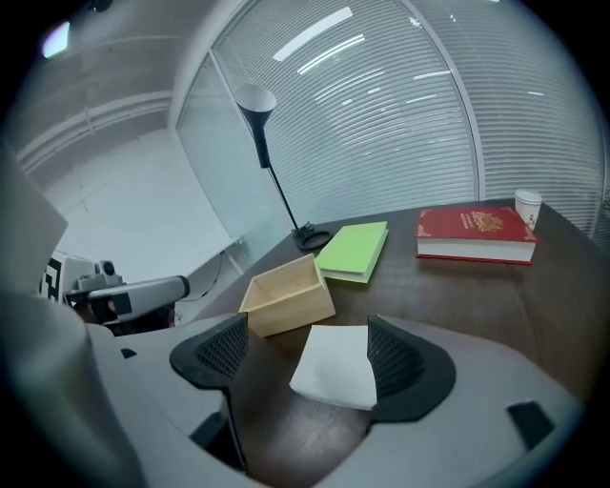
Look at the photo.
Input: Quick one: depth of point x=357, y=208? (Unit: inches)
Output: It's 27.8 in away.
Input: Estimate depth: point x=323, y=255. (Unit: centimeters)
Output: I'd say 40.0 cm.
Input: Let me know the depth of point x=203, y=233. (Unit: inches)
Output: It's roughly 57.4 in from the lens.
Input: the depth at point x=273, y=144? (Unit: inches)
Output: Around 28.8 in.
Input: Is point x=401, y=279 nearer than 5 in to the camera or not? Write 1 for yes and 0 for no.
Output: 0
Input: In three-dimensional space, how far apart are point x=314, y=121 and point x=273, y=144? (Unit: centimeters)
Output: roughly 28.8 cm
